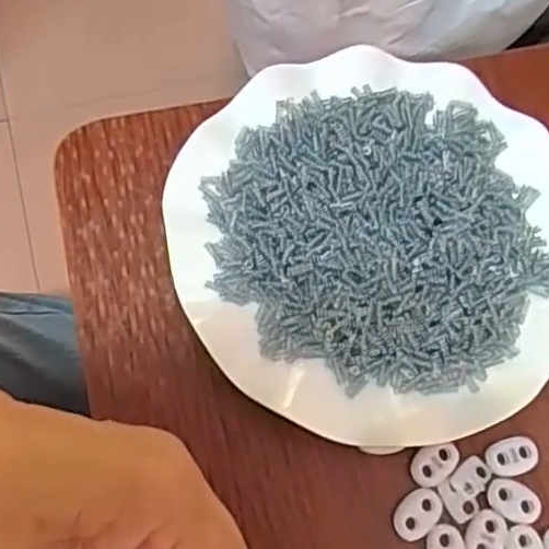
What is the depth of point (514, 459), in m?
0.30
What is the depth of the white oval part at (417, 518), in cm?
29.2
